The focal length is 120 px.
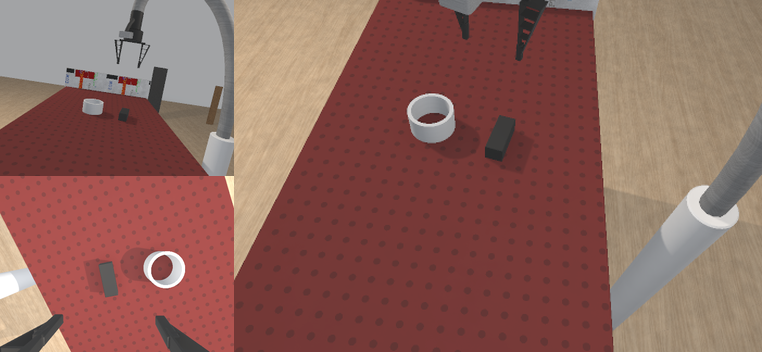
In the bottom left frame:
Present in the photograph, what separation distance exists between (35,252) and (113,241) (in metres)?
0.220

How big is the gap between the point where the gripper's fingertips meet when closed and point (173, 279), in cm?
25.2

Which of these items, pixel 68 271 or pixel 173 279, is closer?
pixel 173 279

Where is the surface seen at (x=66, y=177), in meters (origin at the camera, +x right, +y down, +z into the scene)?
(-0.133, -0.226, 0.308)

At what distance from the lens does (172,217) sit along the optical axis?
1.049ft

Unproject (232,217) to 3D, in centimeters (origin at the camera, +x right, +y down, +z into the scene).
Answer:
(31.5, -12.6, 32.0)

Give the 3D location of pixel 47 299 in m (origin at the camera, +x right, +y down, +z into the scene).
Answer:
(-0.205, 0.104, 0.347)

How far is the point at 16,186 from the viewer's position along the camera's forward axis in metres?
0.311

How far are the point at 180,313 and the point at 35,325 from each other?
1456 mm

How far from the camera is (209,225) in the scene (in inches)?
12.69

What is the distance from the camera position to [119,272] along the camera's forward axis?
1.107ft

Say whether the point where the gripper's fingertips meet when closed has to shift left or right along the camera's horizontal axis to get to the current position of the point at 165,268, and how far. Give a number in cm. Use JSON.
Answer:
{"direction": "right", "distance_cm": 14.6}

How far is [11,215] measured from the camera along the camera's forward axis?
1.047 ft

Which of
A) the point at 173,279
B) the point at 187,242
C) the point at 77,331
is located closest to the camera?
the point at 173,279

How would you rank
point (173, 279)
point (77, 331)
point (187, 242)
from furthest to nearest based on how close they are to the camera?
point (77, 331) > point (187, 242) > point (173, 279)

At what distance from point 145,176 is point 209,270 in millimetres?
311

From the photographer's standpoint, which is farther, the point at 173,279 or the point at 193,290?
the point at 193,290

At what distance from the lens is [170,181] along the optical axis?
309 millimetres

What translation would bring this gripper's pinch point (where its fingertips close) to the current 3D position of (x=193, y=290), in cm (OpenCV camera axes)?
(23.1, 2.6, 23.6)

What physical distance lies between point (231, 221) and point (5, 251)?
1626 millimetres

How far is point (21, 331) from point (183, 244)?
1687 millimetres

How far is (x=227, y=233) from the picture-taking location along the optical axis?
0.325 m

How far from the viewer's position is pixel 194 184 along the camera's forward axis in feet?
1.018

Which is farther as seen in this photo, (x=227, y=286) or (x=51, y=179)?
(x=227, y=286)

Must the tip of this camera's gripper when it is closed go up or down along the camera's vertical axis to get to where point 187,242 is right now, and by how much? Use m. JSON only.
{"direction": "up", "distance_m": 0.110}

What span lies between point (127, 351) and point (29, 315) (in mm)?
1299

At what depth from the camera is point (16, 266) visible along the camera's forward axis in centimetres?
116.3
